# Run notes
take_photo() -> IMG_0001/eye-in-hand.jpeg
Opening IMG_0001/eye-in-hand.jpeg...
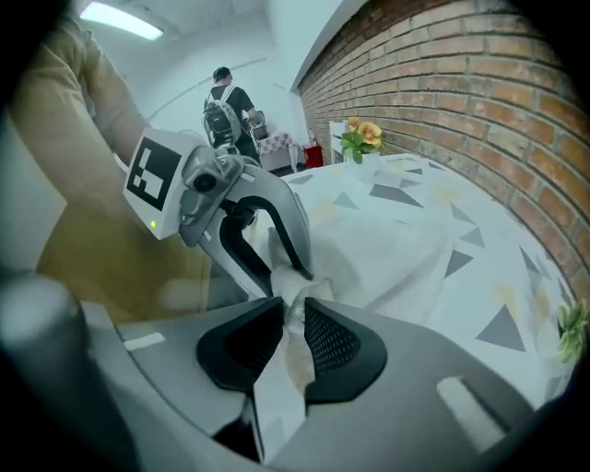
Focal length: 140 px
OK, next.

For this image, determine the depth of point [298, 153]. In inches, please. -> Approx. 79.1 in.
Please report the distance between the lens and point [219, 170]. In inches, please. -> Approx. 3.8 in.
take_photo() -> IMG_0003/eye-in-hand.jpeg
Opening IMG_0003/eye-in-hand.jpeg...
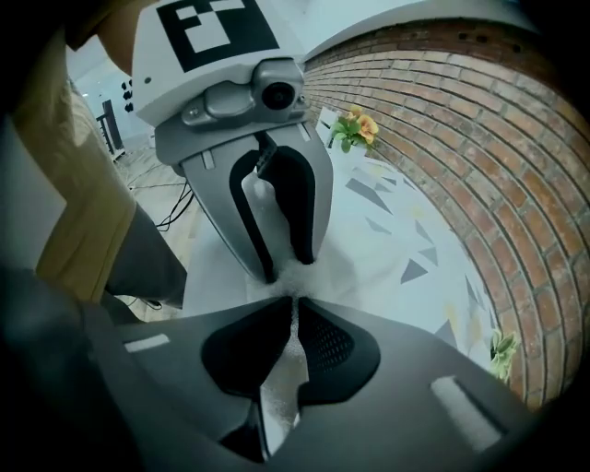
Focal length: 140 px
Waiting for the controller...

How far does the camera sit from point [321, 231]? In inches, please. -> Approx. 4.7 in.
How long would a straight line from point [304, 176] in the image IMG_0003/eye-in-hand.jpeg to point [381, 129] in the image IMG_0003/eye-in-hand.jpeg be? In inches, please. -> Approx. 27.5 in.
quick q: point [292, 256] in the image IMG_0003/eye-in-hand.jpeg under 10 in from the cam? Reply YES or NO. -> YES.
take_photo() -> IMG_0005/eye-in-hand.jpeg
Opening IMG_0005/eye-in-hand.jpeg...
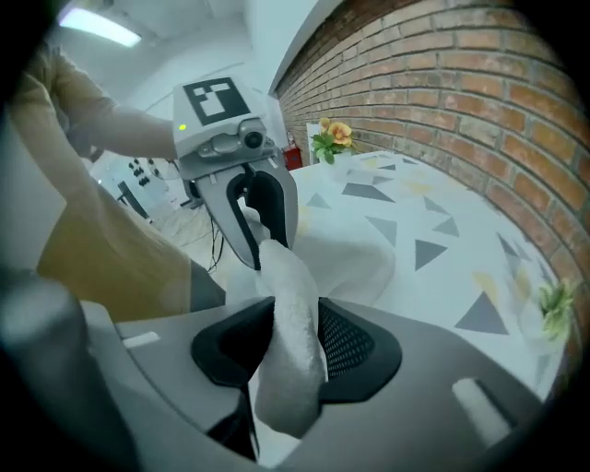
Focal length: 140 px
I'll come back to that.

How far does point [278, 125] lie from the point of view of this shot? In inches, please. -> Approx. 78.5 in.
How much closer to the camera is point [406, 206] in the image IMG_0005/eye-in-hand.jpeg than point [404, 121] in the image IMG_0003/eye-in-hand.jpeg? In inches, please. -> 6.1 in.
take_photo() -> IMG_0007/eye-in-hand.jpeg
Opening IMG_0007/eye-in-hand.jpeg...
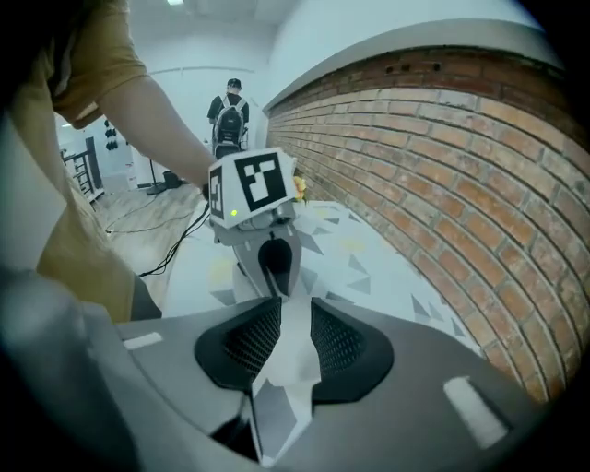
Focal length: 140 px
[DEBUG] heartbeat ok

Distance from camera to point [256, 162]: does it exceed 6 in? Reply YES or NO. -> NO.
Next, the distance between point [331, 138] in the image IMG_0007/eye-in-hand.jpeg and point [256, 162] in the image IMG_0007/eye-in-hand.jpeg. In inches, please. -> Approx. 28.6 in.
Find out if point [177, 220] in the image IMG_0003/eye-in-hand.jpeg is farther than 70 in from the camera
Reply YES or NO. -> NO.
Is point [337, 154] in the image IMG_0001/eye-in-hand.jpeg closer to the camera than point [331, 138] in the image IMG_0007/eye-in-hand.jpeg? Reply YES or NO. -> NO.
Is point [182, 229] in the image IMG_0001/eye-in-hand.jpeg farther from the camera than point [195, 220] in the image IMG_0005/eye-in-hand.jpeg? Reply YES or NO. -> NO.
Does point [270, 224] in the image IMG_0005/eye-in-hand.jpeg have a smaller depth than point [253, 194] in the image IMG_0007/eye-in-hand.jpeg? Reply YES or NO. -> NO.
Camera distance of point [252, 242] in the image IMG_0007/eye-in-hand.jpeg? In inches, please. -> Approx. 6.3 in.
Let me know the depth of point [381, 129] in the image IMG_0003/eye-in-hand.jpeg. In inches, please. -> Approx. 19.9 in.
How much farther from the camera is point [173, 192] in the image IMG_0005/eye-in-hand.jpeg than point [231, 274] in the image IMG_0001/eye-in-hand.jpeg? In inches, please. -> 81.2 in.
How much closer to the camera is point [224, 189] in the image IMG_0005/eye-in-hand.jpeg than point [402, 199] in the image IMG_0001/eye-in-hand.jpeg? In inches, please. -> 5.0 in.
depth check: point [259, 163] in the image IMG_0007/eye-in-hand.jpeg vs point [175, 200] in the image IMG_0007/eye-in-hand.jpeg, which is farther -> Point [175, 200] in the image IMG_0007/eye-in-hand.jpeg.
